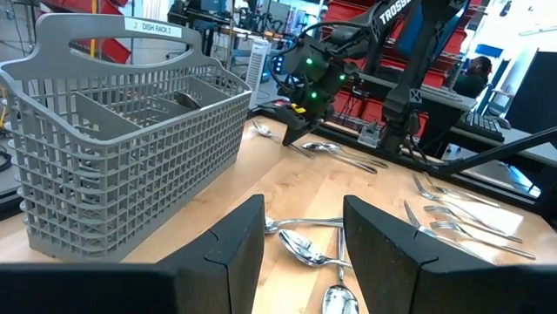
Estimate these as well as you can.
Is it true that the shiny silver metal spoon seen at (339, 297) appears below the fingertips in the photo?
Yes
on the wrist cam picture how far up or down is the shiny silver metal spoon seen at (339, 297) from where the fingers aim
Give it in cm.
Down 16.9 cm
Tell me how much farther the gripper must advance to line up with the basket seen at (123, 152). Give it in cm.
Approx. 11.4 cm
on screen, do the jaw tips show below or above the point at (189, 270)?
Above
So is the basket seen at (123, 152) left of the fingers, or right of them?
Left
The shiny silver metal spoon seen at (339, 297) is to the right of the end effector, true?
Yes
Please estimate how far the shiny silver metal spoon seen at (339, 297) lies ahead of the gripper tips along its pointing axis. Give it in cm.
Approx. 11.9 cm
